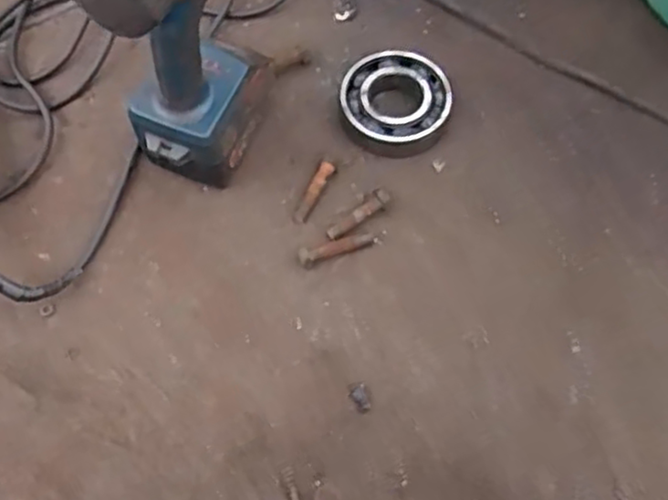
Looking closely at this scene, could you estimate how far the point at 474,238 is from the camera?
0.578m

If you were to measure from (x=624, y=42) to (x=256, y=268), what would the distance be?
1.303ft

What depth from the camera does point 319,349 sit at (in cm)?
53.9

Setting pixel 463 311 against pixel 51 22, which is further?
pixel 51 22

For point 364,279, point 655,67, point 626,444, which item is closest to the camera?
point 626,444

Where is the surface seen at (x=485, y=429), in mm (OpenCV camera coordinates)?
(110, 130, 511)

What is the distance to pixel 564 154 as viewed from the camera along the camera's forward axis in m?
0.604

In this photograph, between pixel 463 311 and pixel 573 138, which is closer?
pixel 463 311

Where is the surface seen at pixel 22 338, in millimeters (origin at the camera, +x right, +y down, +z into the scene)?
(-238, 67, 541)

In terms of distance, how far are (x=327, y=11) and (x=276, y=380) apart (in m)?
0.359

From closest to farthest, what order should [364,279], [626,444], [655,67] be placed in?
[626,444] → [364,279] → [655,67]

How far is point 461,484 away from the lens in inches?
19.58

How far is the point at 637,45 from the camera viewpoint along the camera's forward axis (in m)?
0.650

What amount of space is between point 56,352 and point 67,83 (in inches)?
10.22

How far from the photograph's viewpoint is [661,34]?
26.05 inches

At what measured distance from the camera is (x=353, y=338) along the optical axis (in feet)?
1.779

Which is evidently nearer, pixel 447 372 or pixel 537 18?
pixel 447 372

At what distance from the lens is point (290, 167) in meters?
0.610

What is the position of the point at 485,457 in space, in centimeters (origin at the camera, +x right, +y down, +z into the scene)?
(10.7, 14.8, 50.4)

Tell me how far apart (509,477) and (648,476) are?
9.5 cm

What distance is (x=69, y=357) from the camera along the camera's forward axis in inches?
20.98

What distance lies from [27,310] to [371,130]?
313mm

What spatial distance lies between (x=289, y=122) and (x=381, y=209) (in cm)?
11.9
